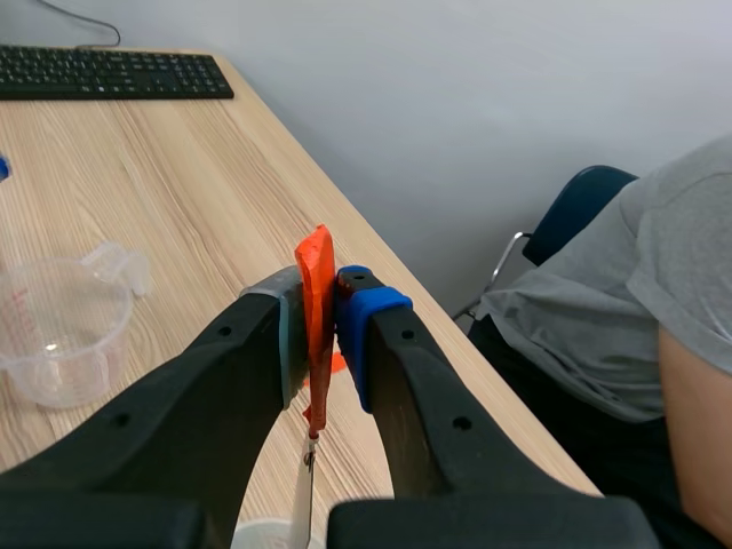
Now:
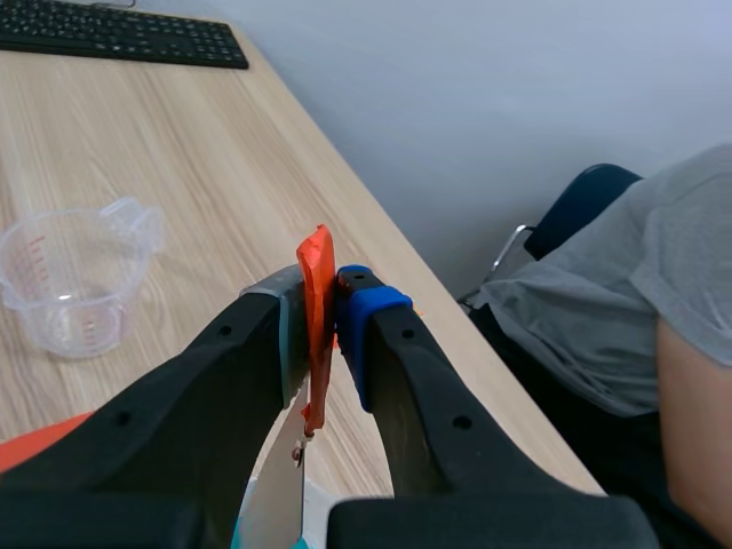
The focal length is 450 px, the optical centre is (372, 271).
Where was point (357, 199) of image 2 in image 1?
[347, 222]
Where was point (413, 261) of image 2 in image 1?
[406, 281]
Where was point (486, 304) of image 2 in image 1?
[488, 315]
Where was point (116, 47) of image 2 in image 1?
[101, 88]
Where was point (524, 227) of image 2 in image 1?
[521, 234]
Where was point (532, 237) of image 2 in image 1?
[529, 244]
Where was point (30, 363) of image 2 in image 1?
[20, 417]
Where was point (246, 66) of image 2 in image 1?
[231, 96]
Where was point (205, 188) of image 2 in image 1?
[193, 222]
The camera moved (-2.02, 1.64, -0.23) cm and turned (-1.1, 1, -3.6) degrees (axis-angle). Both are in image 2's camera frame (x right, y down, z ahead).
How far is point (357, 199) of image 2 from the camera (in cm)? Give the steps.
In image 1: (347, 222)
Lens distortion: small
Corrected for the turn = (347, 222) rotated by (1.1, -1, 3.6) degrees = (342, 211)
Disparity in x = 342 - 357 = -15 px
Pixels from centre = 342 - 372 = -30 px
Depth = (focal length × move right - pixels from centre × move ahead) / disparity = (450 × (-2.02) - (-30) × (-0.23)) / (-15) = (-909 - 6.9) / (-15) = -915.9 / (-15) = 61.1 cm
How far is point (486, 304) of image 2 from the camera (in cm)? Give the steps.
In image 1: (488, 315)
Lens distortion: small
Corrected for the turn = (488, 315) rotated by (1.1, -1, 3.6) degrees = (477, 313)
Disparity in x = 477 - 486 = -9 px, too small to triangulate
Estimated depth ≈ 79.2 cm
